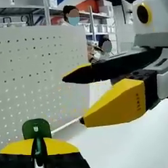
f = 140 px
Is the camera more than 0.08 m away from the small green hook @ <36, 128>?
yes
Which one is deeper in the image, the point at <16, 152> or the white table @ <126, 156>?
the white table @ <126, 156>
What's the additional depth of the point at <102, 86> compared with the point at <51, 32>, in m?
0.581 m
